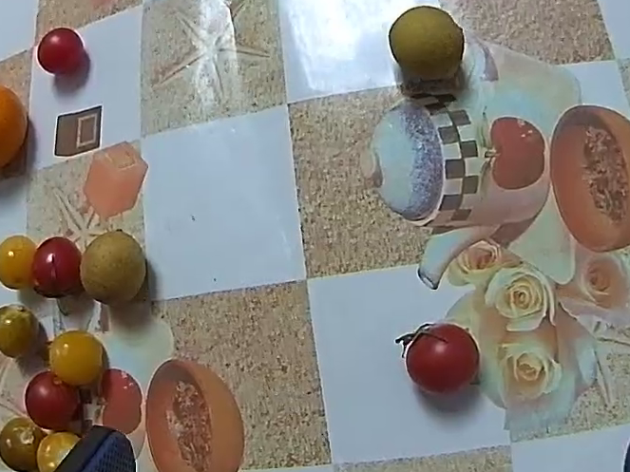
Measure the width of the tomato at x=441, y=356 from the image. Measure in cm. Approx. 2 cm
Roughly how far is the tomato at x=441, y=356 from the small yellow fruit at x=426, y=39 in the actual scene, in cm? Approx. 10 cm
